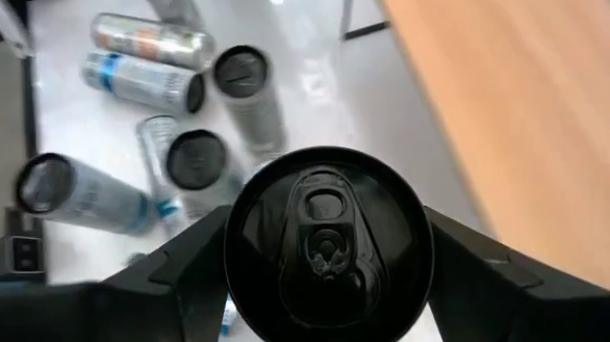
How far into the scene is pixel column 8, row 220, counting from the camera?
0.385 m
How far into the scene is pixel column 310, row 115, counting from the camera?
0.455 m
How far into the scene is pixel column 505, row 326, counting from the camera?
0.065 m
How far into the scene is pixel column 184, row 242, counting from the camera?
0.077 m
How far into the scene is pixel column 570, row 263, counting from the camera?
0.249 m
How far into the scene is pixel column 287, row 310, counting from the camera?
0.088 m
